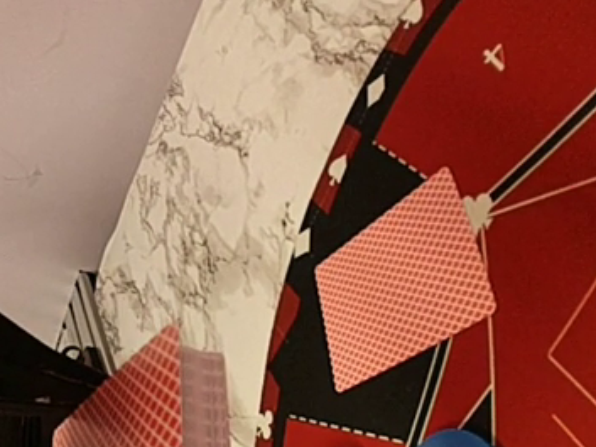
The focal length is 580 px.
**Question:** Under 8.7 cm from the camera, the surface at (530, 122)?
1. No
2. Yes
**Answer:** 1. No

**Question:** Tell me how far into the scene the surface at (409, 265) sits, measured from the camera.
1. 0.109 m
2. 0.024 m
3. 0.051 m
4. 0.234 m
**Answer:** 4. 0.234 m

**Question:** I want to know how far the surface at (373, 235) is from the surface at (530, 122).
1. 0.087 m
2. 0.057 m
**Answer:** 1. 0.087 m

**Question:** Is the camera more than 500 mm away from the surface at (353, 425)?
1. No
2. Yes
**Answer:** 1. No

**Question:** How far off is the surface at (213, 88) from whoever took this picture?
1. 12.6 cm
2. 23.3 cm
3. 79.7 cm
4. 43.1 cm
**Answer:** 4. 43.1 cm

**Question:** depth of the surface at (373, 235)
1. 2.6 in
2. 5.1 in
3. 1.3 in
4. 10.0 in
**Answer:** 4. 10.0 in

